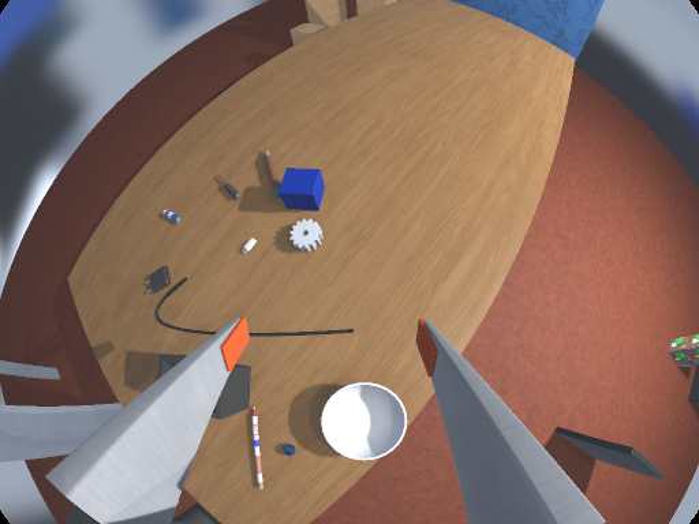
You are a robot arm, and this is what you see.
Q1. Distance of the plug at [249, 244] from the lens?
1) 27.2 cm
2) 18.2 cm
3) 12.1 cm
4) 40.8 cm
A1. 4) 40.8 cm

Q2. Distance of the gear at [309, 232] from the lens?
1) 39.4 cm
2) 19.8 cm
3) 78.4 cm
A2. 1) 39.4 cm

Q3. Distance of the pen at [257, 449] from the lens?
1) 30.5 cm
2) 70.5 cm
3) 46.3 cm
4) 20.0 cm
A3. 1) 30.5 cm

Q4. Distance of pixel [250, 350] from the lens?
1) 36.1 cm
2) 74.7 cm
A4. 1) 36.1 cm

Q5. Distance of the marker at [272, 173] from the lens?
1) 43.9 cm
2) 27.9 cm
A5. 1) 43.9 cm

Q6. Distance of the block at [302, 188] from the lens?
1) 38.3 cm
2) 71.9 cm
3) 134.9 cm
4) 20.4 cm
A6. 1) 38.3 cm

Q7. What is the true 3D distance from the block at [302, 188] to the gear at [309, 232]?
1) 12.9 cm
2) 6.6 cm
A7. 2) 6.6 cm

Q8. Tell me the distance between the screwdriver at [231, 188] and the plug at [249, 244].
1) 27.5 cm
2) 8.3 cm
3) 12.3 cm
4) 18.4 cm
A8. 3) 12.3 cm

